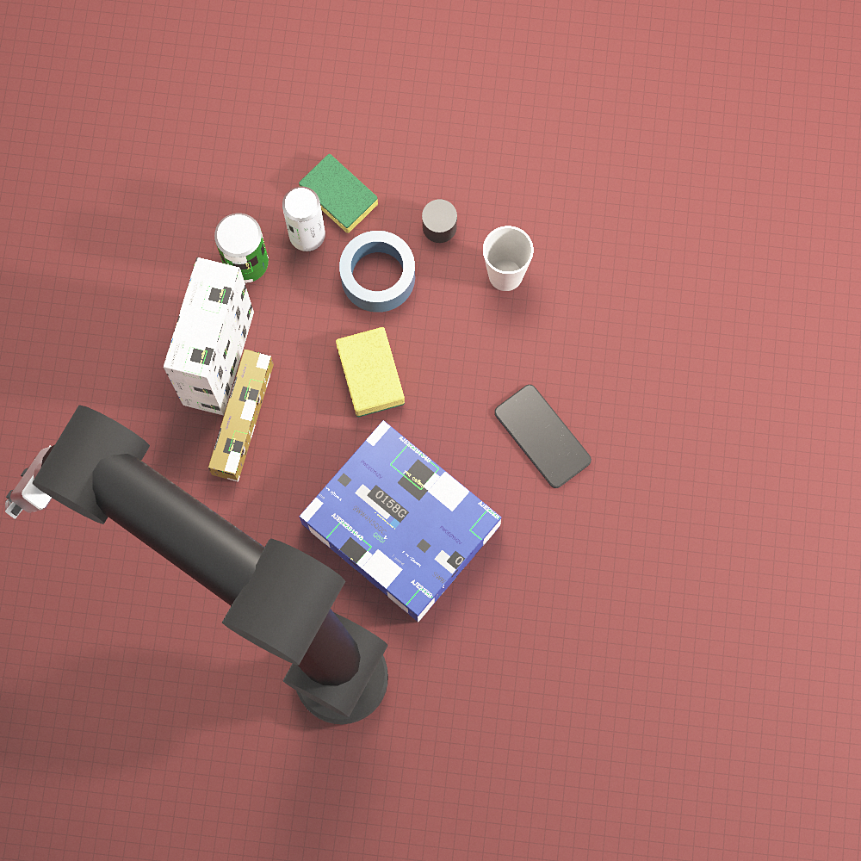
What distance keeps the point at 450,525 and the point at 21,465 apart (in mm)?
626

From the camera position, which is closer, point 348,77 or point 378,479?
point 378,479

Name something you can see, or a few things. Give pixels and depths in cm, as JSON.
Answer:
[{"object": "sponge", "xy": [340, 193], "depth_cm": 284.4}, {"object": "box", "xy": [241, 415], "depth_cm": 274.4}]

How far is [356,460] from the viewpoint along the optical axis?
271.1 cm

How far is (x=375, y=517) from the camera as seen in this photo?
2691 millimetres

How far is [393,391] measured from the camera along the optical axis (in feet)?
9.06

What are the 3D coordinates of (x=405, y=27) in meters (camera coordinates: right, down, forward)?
(-0.038, -0.609, 2.937)

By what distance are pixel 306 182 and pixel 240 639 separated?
675mm

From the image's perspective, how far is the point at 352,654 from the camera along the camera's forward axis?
2.44 m

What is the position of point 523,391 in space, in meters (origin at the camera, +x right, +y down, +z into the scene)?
(0.134, -0.056, 2.791)

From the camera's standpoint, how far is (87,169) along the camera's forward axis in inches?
113.62

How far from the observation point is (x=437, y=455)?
9.111ft

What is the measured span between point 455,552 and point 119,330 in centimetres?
59.8

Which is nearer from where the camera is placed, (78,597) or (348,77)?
(78,597)

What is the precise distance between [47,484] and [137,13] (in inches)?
38.60

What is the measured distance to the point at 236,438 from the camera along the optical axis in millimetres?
2736

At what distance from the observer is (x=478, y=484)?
108.92 inches
